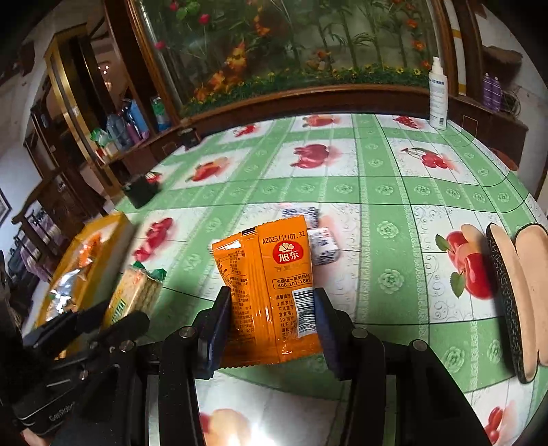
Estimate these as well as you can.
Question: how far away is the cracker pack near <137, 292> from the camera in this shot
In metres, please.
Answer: 0.126 m.

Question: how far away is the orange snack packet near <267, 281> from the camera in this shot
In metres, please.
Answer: 0.115 m.

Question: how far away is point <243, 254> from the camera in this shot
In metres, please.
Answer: 0.128 m.

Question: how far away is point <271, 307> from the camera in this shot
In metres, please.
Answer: 0.108 m.

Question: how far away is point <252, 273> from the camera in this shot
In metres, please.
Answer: 0.120 m.

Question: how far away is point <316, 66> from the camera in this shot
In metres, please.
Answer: 0.851 m.

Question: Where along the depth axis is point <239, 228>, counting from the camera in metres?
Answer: 0.241 m.

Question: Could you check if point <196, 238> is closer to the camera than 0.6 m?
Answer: Yes.

